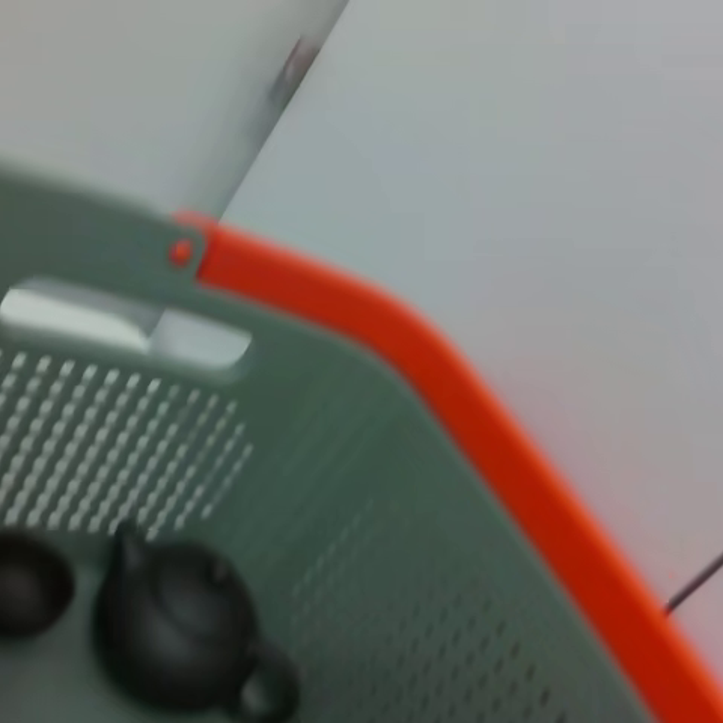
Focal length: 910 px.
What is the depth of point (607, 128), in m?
0.40
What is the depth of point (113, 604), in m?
0.40
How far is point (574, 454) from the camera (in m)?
0.38
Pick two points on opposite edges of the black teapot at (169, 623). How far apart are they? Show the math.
Real size ≈ 9.2 cm
Opposite edges: (97, 604), (283, 653)
Size in the image = √((283 − 97)² + (653 − 604)²) = 192 px
